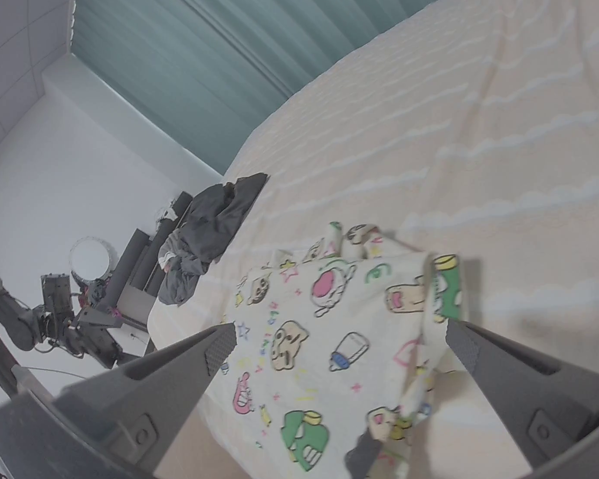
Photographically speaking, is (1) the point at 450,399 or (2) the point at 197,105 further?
(2) the point at 197,105

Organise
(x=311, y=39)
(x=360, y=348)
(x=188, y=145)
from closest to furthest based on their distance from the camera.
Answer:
(x=360, y=348) < (x=311, y=39) < (x=188, y=145)

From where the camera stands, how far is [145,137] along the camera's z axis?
7.232ft

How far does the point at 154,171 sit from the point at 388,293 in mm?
2889

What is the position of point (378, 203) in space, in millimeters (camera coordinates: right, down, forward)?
(93, -41, 252)

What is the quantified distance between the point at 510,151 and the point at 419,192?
10.2 centimetres

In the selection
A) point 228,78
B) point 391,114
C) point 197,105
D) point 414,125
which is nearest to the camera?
point 414,125

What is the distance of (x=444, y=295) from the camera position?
12.8cm

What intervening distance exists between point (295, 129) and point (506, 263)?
75.2cm

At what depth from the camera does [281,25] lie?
108.8cm

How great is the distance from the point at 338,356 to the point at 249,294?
0.148 meters

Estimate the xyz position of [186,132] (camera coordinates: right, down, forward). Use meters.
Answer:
(-1.311, -1.161, 2.266)

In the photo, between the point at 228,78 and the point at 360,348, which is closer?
the point at 360,348

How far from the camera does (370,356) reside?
151 millimetres

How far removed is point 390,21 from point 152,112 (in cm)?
253.1

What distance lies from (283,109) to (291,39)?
1.875ft

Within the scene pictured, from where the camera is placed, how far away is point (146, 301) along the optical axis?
222.1cm

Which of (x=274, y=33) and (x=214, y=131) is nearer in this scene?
(x=274, y=33)

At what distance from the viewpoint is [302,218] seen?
367 mm

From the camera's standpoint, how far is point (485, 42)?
207 millimetres

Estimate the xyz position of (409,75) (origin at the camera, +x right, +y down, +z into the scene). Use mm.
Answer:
(218, -338, 352)

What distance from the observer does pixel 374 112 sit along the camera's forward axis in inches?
14.63

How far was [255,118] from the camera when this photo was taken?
1.887 metres
